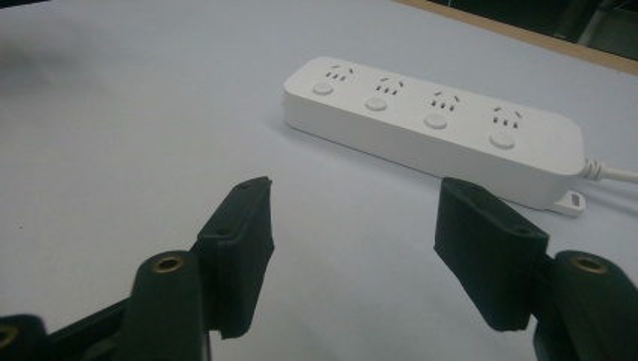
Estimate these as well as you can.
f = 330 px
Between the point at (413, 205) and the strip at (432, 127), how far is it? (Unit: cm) 5.2
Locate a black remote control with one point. no black remote control visible
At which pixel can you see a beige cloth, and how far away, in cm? can't see any beige cloth
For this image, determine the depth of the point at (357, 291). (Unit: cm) 16.5
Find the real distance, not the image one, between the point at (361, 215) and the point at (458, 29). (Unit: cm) 32.6
